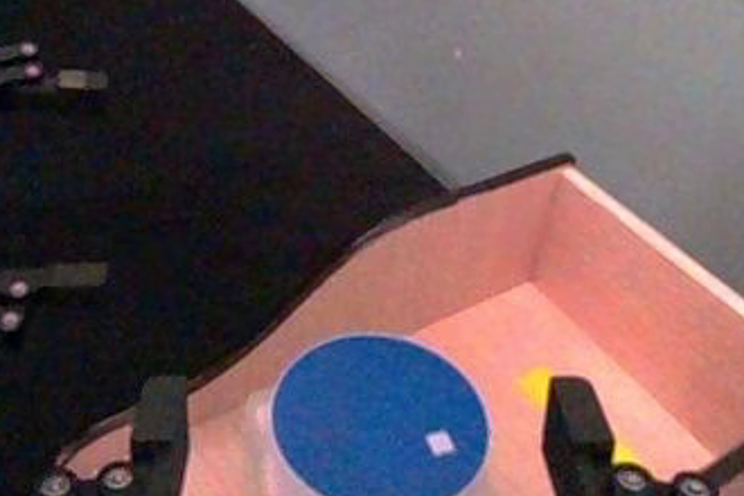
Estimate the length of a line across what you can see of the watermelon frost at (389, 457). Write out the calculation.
Physical size ≈ 5.1 cm
Edge pixels: (264, 456), (485, 459)
Apparent size = √((485 − 264)² + (459 − 456)²) = 221 px
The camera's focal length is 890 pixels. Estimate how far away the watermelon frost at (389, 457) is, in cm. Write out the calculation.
Depth = focal length × physical size / apparent size = 890 × 5.1 / 221 = 20.5 cm
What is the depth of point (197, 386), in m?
0.264
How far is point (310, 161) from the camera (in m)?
0.531
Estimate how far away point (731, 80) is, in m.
0.347
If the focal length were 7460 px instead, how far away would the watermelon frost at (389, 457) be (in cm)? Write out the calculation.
Depth = focal length × physical size / apparent size = 7460 × 5.1 / 221 = 172.2 cm
